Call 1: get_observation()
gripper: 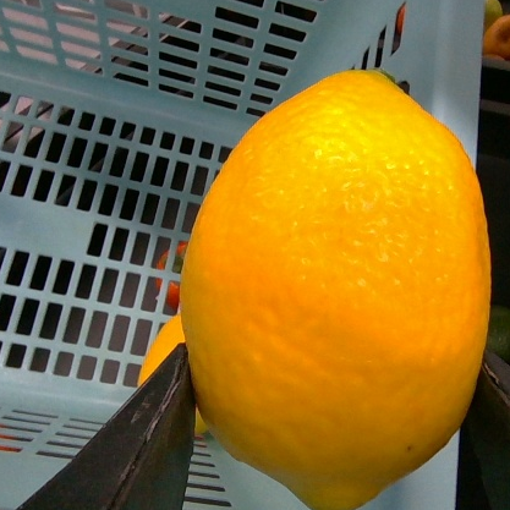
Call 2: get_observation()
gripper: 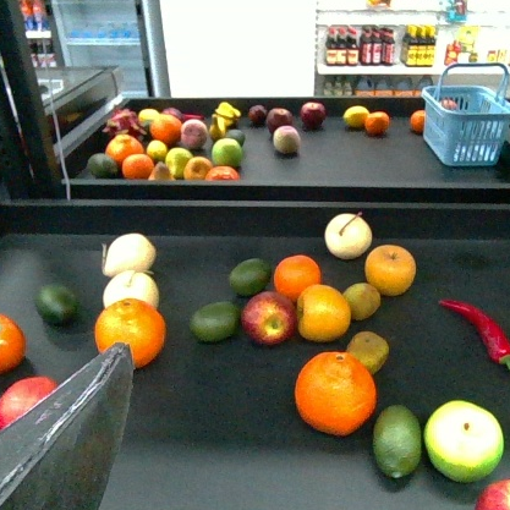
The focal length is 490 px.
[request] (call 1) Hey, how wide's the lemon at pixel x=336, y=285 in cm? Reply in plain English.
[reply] About 5.6cm, judging by the image.
